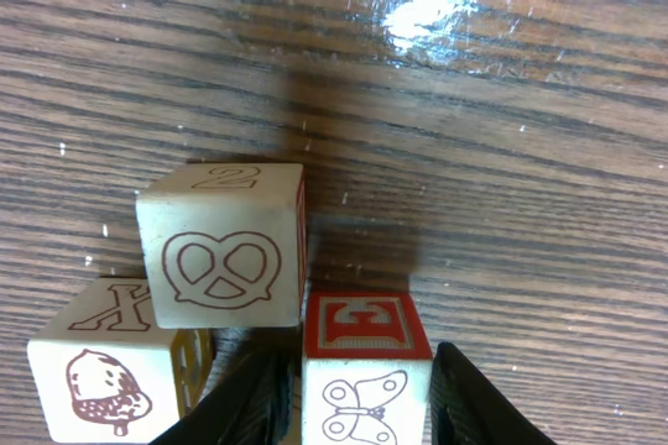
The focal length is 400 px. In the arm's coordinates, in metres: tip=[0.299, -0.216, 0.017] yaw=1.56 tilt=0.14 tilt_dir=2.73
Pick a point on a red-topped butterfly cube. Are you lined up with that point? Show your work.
Red-topped butterfly cube: pixel (365, 377)
Where the gripper would land: (343, 365)
Error right in the image: about 0.005 m
Error up in the image: about 0.001 m
Image right, in the arm's axes = (cos(yaw), sin(yaw)) = (cos(1.56), sin(1.56)) = (0.011, 1.000)
Image up, in the arm's axes = (-sin(yaw), cos(yaw)) = (-1.000, 0.011)
Move = error right * image right + error up * image up = 0.005 * (0.011, 1.000) + 0.001 * (-1.000, 0.011) = (-0.001, 0.005) m
Target = tip + move = (0.299, -0.216) + (-0.001, 0.005) = (0.298, -0.211) m
Distance to move = sqrt((-0.001)^2 + 0.005^2) = 0.005 m
Lined up (within 0.02 m)? 0.005 < 0.02, so yes
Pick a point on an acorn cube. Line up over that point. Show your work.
Acorn cube: pixel (105, 370)
Where the gripper would land: (343, 365)
Error right in the image: about -0.052 m
Error up in the image: about 0.003 m
Image right, in the arm's axes = (cos(yaw), sin(yaw)) = (cos(1.56), sin(1.56)) = (0.011, 1.000)
Image up, in the arm's axes = (-sin(yaw), cos(yaw)) = (-1.000, 0.011)
Move = error right * image right + error up * image up = -0.052 * (0.011, 1.000) + 0.003 * (-1.000, 0.011) = (-0.004, -0.052) m
Target = tip + move = (0.299, -0.216) + (-0.004, -0.052) = (0.295, -0.268) m
Distance to move = sqrt((-0.004)^2 + (-0.052)^2) = 0.052 m
Lined up already (within 0.02 m)? 0.052 >= 0.02, so no
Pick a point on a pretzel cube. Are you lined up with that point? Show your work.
Pretzel cube: pixel (223, 247)
Where the gripper would land: (343, 365)
Error right in the image: about -0.023 m
Error up in the image: about 0.033 m
Image right, in the arm's axes = (cos(yaw), sin(yaw)) = (cos(1.56), sin(1.56)) = (0.011, 1.000)
Image up, in the arm's axes = (-sin(yaw), cos(yaw)) = (-1.000, 0.011)
Move = error right * image right + error up * image up = -0.023 * (0.011, 1.000) + 0.033 * (-1.000, 0.011) = (-0.033, -0.023) m
Target = tip + move = (0.299, -0.216) + (-0.033, -0.023) = (0.266, -0.239) m
Distance to move = sqrt((-0.033)^2 + (-0.023)^2) = 0.040 m
Lined up (within 0.02 m)? 0.040 >= 0.02, so no
